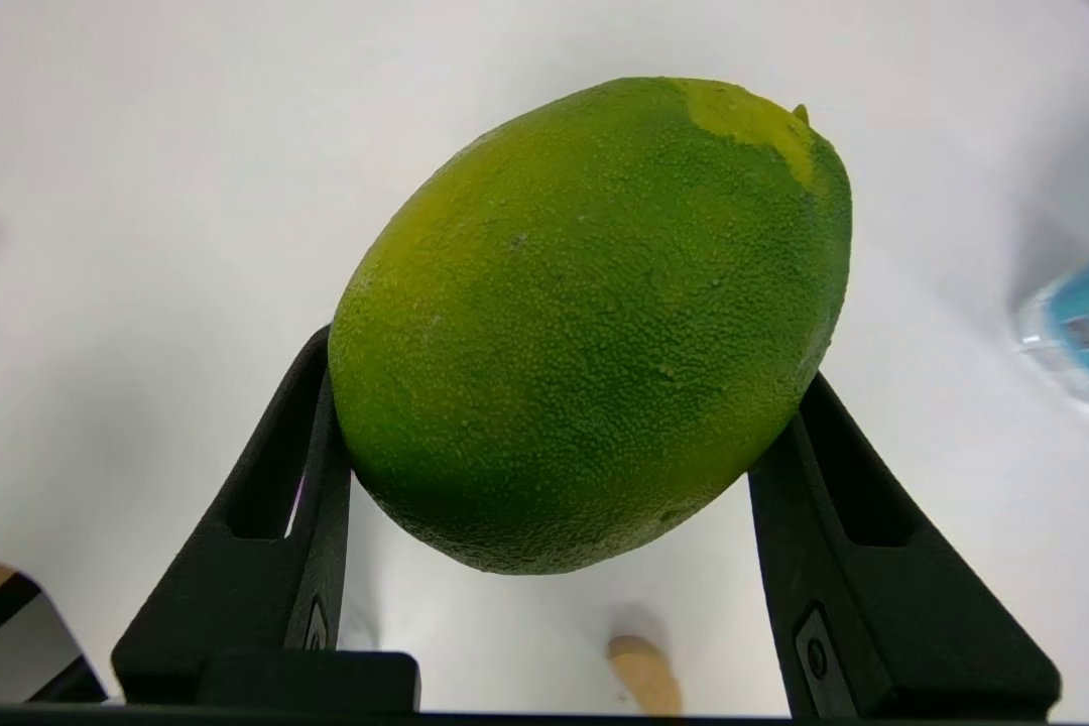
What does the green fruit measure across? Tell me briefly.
7.7cm or so.
